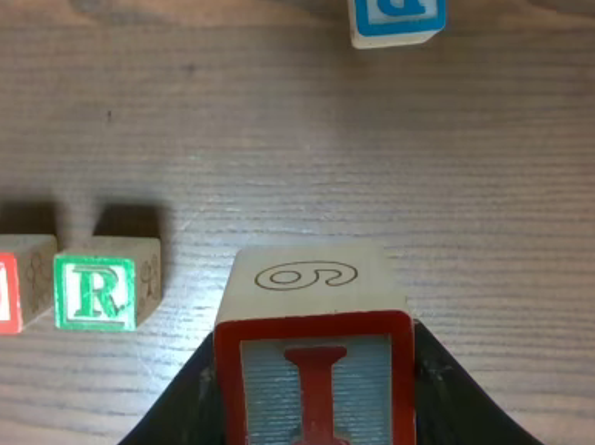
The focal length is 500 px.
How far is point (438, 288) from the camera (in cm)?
20.6
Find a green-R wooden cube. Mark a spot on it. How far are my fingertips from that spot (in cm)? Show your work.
Where the fingertips would meet: at (303, 372), depth ≈ 9.5 cm
Green-R wooden cube: at (105, 270), depth ≈ 17.8 cm
Ahead = object depth − fingertip depth = 17.8 − 9.5 = 8.3 cm
Right of the fingertips ≈ -7.1 cm
Down from the fingertips ≈ -0.6 cm
Distance = √(ahead² + right² + down²) = √(8.3² + (-7.1)² + (-0.6)²) = 10.9 cm
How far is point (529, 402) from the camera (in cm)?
21.1
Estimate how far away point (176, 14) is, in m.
0.195
